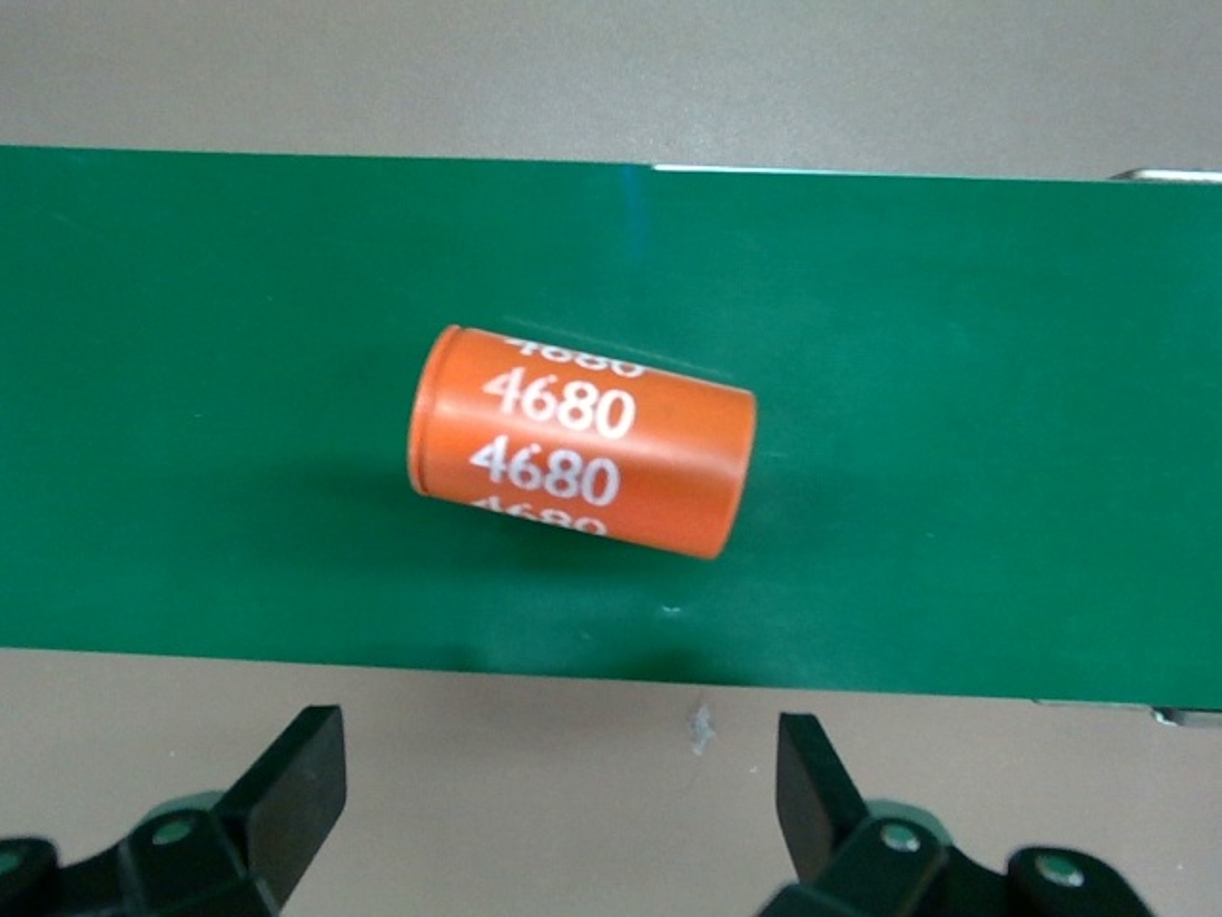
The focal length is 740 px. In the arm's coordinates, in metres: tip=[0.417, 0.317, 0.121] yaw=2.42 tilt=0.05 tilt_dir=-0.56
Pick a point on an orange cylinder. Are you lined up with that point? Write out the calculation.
Orange cylinder: at (583, 467)
Spot straight below the gripper: (587, 637)
Offset right in the image: about 0.004 m
Offset up in the image: about 0.058 m
Image right, in the arm's axes = (cos(yaw), sin(yaw)) = (cos(2.42), sin(2.42)) = (-0.751, 0.661)
Image up, in the arm's axes = (-sin(yaw), cos(yaw)) = (-0.661, -0.751)
Move = offset right * image right + offset up * image up = 0.004 * (-0.751, 0.661) + 0.058 * (-0.661, -0.751) = (-0.041, -0.041) m
Target = tip + move = (0.417, 0.317) + (-0.041, -0.041) = (0.376, 0.276) m
Distance to move = sqrt((-0.041)^2 + (-0.041)^2) = 0.058 m
Lined up (within 0.02 m)? 0.058 >= 0.02, so no
